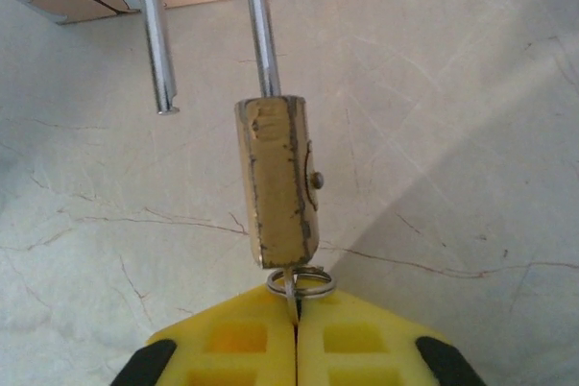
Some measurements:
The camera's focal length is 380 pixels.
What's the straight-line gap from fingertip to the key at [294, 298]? roughly 20mm
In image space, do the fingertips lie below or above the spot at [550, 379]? The fingertips appear above the spot at [550, 379] in the image.
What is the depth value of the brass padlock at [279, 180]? About 62mm from the camera.
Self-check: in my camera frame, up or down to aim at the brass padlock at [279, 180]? Up, in its own frame.
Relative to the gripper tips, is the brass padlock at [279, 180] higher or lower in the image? The brass padlock at [279, 180] is higher in the image.
